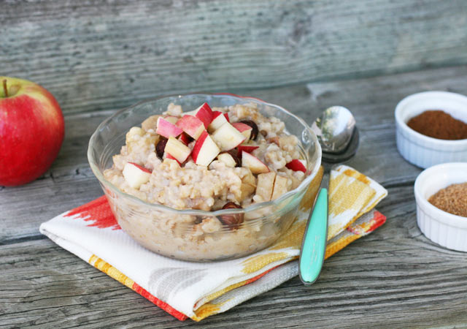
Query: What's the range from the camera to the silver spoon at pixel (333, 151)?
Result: About 25.2 inches from the camera.
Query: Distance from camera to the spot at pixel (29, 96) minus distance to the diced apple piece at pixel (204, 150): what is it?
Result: 3.6 inches behind.
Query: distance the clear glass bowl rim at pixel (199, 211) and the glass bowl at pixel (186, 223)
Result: Somewhere around 0.7 inches.
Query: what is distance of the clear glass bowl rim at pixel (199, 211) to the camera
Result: It's roughly 19.2 inches from the lens.
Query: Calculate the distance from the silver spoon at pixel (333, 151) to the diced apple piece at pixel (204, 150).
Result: Just about 6.1 inches.
